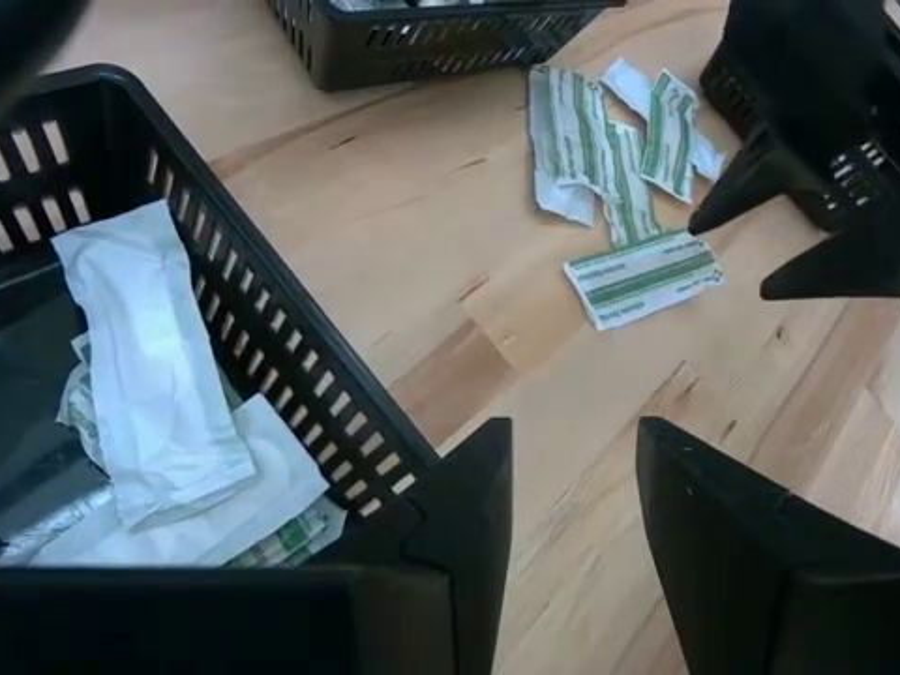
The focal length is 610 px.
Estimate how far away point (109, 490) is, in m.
0.16
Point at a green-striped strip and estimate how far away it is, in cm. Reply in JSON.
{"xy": [604, 297], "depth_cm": 27.8}
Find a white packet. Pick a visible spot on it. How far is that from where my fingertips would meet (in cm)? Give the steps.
Where the fingertips would meet: pixel (579, 449), depth ≈ 11.0 cm
White packet: pixel (171, 447), depth ≈ 15.9 cm
Forward = object depth - fingertip depth = 15.9 - 11.0 = 4.9 cm
Right of the fingertips ≈ -10.3 cm
Down from the fingertips ≈ 0.8 cm
Total distance = √(forward² + right² + down²) = √(4.9² + (-10.3)² + 0.8²) = 11.4 cm
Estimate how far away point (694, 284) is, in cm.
30.9
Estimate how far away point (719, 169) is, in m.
0.35
